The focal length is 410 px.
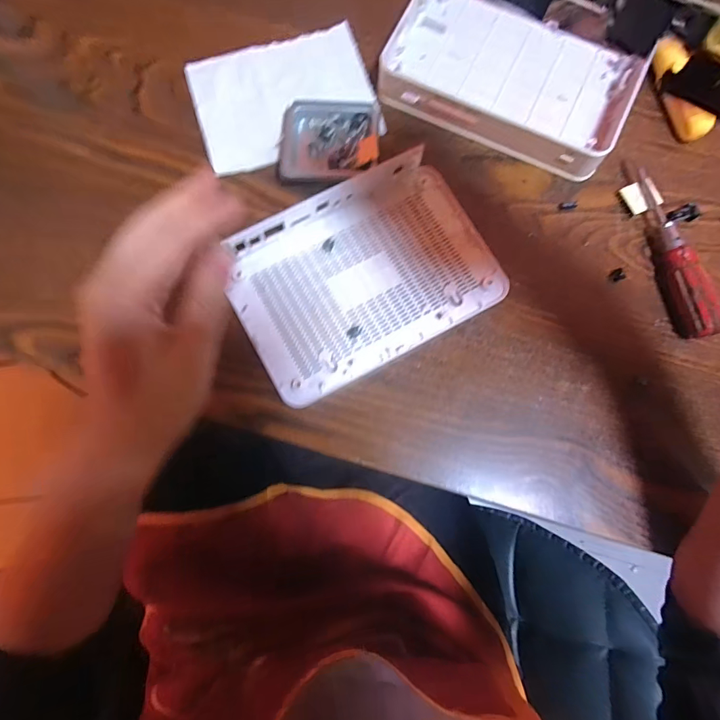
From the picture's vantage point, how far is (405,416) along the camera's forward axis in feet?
0.931

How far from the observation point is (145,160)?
0.325m

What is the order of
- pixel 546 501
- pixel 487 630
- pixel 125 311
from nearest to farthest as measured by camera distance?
pixel 125 311 < pixel 546 501 < pixel 487 630

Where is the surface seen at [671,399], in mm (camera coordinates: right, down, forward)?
(218, 29, 296)

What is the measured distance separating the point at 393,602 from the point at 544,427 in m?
0.232

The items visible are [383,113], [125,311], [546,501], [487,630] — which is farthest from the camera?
[487,630]

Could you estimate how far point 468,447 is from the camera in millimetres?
282

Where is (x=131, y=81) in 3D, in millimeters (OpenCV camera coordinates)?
(-179, -215, 335)

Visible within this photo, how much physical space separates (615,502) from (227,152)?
1.221ft

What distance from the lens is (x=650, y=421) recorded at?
294 mm

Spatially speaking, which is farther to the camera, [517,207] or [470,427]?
[517,207]

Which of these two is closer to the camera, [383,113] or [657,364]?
[657,364]

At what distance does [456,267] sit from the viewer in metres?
0.308

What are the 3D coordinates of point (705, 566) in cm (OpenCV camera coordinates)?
(20.0, 12.1, 23.7)

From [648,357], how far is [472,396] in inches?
5.06

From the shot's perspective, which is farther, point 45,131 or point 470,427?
point 45,131

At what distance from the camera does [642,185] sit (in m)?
0.324

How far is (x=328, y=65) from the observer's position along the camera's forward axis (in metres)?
0.342

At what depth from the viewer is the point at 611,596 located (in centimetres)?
45.1

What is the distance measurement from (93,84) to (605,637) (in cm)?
71.0

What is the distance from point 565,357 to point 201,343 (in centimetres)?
24.3

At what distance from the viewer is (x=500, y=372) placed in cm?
29.5

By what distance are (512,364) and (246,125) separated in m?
0.268
